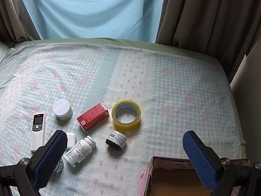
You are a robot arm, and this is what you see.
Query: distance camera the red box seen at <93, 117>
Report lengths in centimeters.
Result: 43.8cm from the camera.
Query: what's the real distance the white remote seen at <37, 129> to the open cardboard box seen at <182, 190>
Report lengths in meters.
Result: Best guess: 0.537m.
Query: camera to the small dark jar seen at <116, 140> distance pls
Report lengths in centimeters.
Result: I'd say 37.9cm.
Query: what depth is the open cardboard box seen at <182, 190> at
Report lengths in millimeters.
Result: About 306mm.
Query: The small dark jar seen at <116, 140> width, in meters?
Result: I'd put it at 0.056m.
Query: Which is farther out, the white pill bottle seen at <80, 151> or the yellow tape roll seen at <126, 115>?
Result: The yellow tape roll, by depth.
